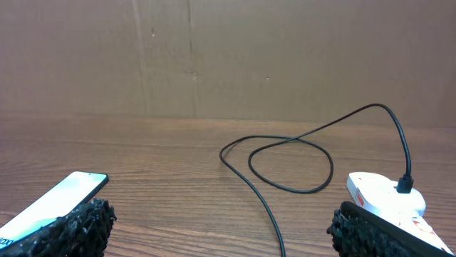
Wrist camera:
[request] How far off is the phone @ (x=75, y=190) from the hand's fingertips?
[reply] 37.6 cm
